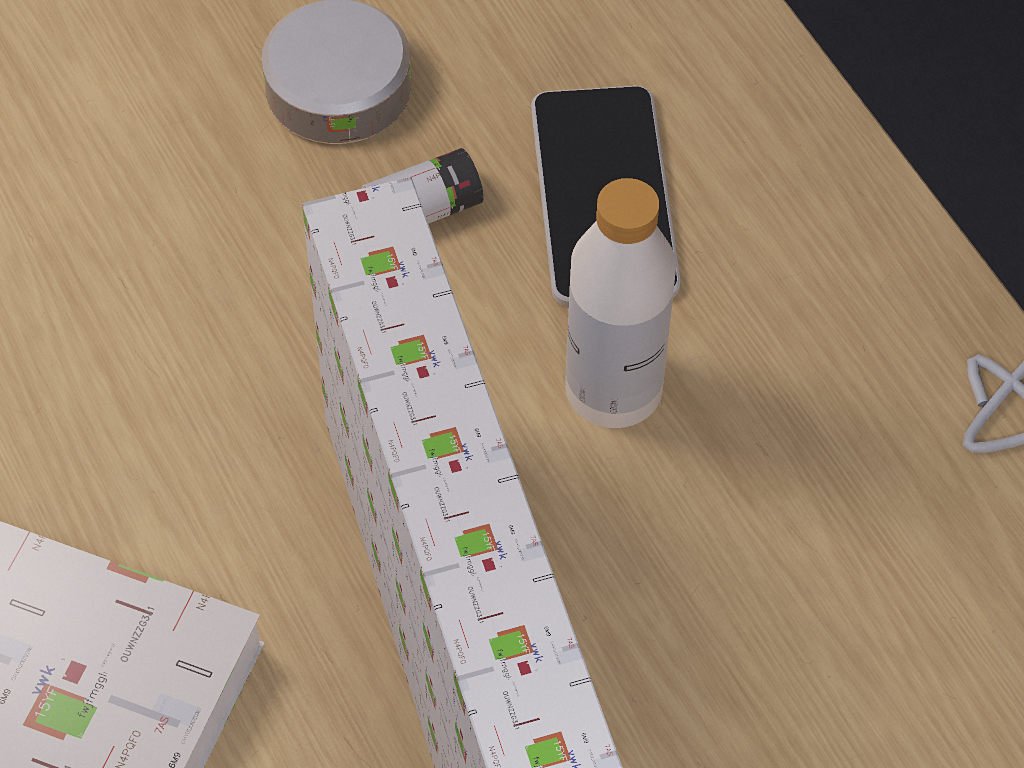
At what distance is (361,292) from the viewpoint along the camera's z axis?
45.08 inches

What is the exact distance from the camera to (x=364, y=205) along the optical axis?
1.171m

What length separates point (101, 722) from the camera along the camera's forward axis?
121.4 cm

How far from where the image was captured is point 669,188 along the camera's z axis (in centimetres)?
142.6

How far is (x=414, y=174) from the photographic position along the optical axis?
54.68 inches

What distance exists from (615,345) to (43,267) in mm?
339

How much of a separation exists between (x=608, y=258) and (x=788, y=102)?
10.90 inches

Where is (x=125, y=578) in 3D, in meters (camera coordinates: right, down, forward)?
(-0.193, 0.097, 1.256)

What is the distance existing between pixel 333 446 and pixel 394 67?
0.768ft

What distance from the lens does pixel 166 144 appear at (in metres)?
1.440

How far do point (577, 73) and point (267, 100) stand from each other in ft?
0.596

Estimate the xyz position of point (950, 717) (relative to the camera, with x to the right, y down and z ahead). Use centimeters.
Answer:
(21.9, 16.7, 125.4)

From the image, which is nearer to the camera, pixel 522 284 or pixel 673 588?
pixel 673 588

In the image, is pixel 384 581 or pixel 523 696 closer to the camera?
pixel 523 696

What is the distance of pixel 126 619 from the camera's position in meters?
1.244

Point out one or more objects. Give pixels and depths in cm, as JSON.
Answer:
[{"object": "bottle", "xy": [620, 309], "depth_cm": 124.4}]

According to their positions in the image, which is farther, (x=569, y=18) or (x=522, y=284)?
(x=569, y=18)

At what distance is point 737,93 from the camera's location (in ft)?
4.797
